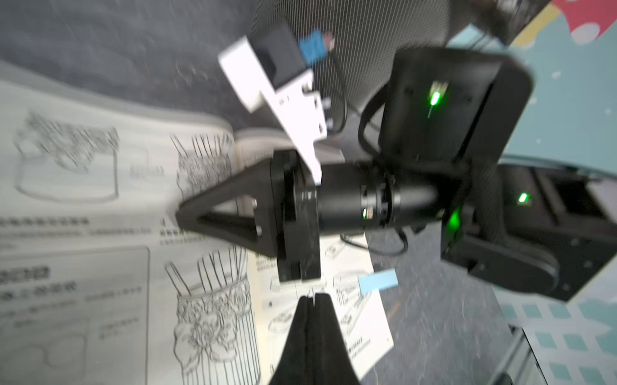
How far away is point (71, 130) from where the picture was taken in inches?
5.90

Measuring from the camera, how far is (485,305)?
0.478 m

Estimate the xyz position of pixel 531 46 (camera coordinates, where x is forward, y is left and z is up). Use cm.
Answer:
(57.1, -58.7, 35.0)

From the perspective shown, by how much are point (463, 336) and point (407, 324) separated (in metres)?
0.162

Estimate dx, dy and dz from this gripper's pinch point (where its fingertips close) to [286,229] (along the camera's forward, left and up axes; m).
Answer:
(0.036, 0.015, 0.027)

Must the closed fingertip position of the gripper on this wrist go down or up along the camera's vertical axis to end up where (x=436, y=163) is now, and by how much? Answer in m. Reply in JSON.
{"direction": "up", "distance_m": 0.064}

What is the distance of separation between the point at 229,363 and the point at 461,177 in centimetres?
20.3

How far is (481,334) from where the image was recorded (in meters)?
0.422

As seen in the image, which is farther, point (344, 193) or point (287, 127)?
point (344, 193)

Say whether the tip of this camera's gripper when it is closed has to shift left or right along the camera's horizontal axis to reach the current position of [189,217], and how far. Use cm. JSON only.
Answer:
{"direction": "left", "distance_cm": 8.8}

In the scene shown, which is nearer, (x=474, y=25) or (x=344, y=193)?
(x=344, y=193)

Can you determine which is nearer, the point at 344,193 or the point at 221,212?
the point at 344,193

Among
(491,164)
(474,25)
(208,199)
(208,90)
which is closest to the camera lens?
(491,164)

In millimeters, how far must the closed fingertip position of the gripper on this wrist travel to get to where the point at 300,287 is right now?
136

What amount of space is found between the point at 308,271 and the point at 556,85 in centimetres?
78.1

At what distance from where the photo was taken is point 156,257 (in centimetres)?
15.6

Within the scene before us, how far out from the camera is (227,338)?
166mm

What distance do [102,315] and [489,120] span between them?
0.791ft

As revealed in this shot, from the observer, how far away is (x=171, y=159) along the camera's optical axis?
18.6 cm

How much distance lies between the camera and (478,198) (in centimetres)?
13.1

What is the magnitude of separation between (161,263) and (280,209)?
9.5cm

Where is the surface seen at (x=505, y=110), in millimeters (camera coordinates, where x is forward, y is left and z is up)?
(107, -96, 36)

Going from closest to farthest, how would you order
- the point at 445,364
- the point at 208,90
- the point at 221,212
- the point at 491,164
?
the point at 491,164 → the point at 221,212 → the point at 208,90 → the point at 445,364

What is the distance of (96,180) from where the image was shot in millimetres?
148

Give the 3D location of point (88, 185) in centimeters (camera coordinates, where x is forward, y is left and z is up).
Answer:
(14.4, 14.9, 0.1)

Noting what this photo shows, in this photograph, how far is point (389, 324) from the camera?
29.0 cm

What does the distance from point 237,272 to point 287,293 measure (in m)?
0.054
